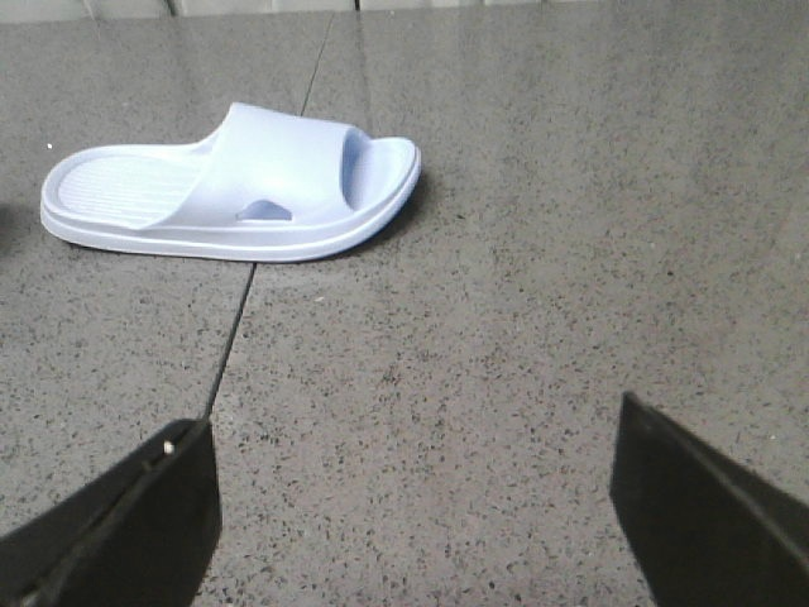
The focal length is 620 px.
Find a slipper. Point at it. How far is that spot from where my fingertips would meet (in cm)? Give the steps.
Where the fingertips would meet: pixel (416, 459), depth: about 11.7 cm
Slipper: pixel (276, 186), depth: about 35.8 cm
Ahead = object depth - fingertip depth = 35.8 - 11.7 = 24.1 cm
Right of the fingertips: about -7.4 cm
Down from the fingertips: about -9.1 cm
Distance = sqrt(ahead^2 + right^2 + down^2) = sqrt(24.1^2 + (-7.4)^2 + (-9.1)^2) = 26.8 cm
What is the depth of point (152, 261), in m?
0.378
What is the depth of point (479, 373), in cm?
30.3
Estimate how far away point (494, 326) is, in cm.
32.4
